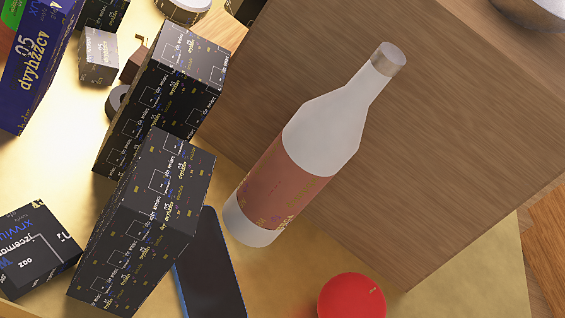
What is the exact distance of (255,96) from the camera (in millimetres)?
828

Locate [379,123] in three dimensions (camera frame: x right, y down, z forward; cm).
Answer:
(11.0, -4.0, 78.4)

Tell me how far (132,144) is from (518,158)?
0.414m

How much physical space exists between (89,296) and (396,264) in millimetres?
399

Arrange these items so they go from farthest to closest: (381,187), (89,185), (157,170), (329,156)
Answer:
(381,187) > (89,185) > (329,156) > (157,170)

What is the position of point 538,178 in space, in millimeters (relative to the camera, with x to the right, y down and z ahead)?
(276, 21, 746)

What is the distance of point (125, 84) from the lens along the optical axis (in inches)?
33.87

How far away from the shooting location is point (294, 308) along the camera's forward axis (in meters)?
0.805

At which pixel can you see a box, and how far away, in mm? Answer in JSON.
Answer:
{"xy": [33, 249], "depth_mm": 658}

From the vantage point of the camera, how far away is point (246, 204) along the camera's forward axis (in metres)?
0.793

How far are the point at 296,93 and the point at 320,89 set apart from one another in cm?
3.2

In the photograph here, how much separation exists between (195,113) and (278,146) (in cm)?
9.9

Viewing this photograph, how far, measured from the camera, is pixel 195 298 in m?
0.736

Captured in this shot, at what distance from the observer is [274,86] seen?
81.0cm

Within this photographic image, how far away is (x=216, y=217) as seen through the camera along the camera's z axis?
819 millimetres

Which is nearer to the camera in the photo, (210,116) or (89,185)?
(89,185)

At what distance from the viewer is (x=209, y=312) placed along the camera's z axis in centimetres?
73.5
